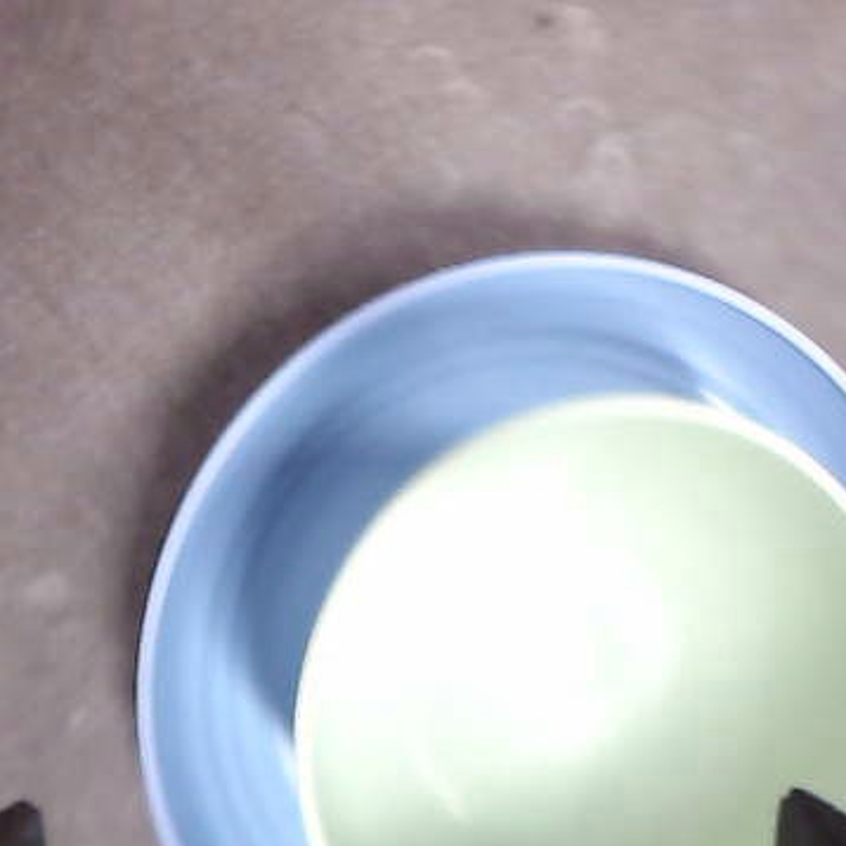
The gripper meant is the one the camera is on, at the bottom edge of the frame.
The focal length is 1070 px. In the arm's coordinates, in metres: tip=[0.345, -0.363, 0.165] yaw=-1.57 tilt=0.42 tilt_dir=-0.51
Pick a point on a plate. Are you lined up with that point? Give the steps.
Plate: at (232, 686)
Going straight down, the gripper lands at: (323, 721)
Gap right in the picture ≈ -0.016 m
Gap up in the picture ≈ 0.003 m
Picture right, in the arm's axes = (cos(yaw), sin(yaw)) = (cos(-1.57), sin(-1.57)) = (0.001, -1.000)
Picture up, in the arm's axes = (-sin(yaw), cos(yaw)) = (1.000, 0.001)
Move = gap right * picture right + gap up * picture up = -0.016 * (0.001, -1.000) + 0.003 * (1.000, 0.001) = (0.003, 0.016) m
Goal = tip + move = (0.345, -0.363) + (0.003, 0.016) = (0.348, -0.347) m
Distance to move = sqrt(0.003^2 + 0.016^2) = 0.016 m
Lined up (within 0.02 m)? 0.016 < 0.02, so yes
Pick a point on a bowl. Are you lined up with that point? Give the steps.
Bowl: at (610, 710)
Going straight down, the gripper lands at: (323, 721)
Gap right in the picture ≈ 0.081 m
Gap up in the picture ≈ -0.007 m
Picture right, in the arm's axes = (cos(yaw), sin(yaw)) = (cos(-1.57), sin(-1.57)) = (0.001, -1.000)
Picture up, in the arm's axes = (-sin(yaw), cos(yaw)) = (1.000, 0.001)
Move = gap right * picture right + gap up * picture up = 0.081 * (0.001, -1.000) + (-0.007) * (1.000, 0.001) = (-0.007, -0.081) m
Goal = tip + move = (0.345, -0.363) + (-0.007, -0.081) = (0.338, -0.444) m
Distance to move = sqrt((-0.007)^2 + (-0.081)^2) = 0.081 m
Lined up (within 0.02 m)? 0.081 >= 0.02, so no
